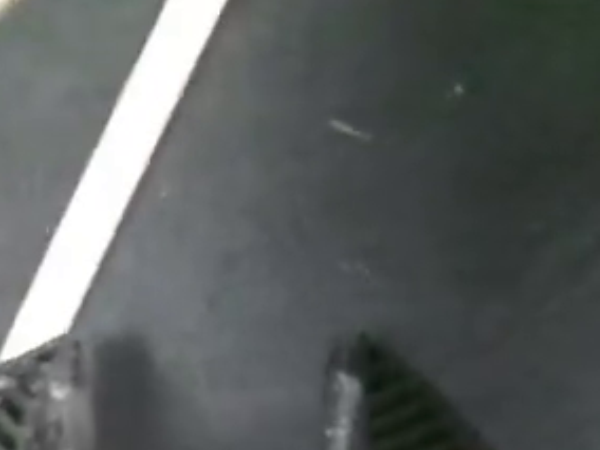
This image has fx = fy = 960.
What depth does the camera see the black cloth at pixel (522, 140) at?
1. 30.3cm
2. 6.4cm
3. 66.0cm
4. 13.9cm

4.

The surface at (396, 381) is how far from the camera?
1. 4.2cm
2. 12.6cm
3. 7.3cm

2.

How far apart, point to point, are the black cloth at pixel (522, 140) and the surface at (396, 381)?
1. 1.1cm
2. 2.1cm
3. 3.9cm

3.

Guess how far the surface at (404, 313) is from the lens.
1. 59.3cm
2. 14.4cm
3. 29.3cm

2.

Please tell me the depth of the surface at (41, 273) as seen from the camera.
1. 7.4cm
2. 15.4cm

2.

